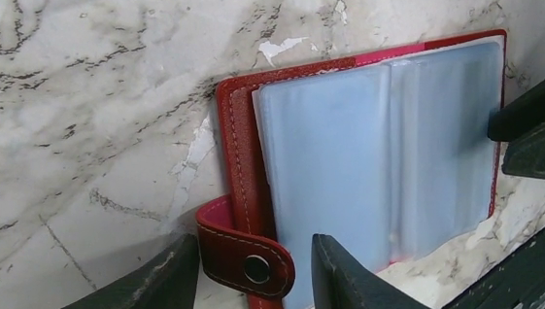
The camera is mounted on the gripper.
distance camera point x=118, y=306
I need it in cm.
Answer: 8.0 cm.
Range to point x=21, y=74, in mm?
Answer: 118 mm.
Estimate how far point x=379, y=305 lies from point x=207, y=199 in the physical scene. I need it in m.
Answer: 0.086 m.
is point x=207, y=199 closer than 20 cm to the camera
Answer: Yes.
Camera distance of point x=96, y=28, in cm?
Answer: 12.5 cm.
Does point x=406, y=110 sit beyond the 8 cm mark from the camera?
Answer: Yes.
